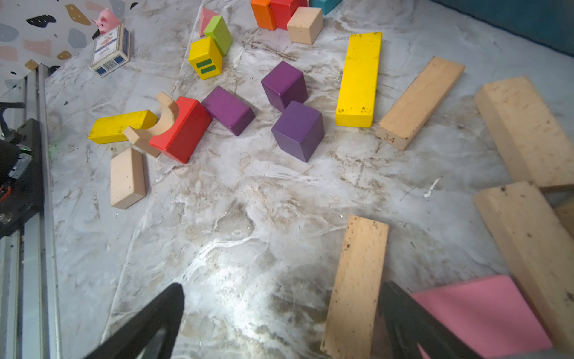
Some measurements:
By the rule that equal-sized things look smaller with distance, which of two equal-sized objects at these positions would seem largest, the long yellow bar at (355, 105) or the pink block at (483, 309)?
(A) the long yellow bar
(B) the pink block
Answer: B
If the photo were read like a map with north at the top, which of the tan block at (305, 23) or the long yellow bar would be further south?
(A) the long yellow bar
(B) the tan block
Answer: A
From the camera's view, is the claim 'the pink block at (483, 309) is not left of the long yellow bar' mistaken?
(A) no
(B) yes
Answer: A
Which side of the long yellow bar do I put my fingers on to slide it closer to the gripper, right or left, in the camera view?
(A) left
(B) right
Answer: B
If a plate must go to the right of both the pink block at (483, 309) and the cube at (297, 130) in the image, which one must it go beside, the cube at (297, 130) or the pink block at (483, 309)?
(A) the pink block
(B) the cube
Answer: A
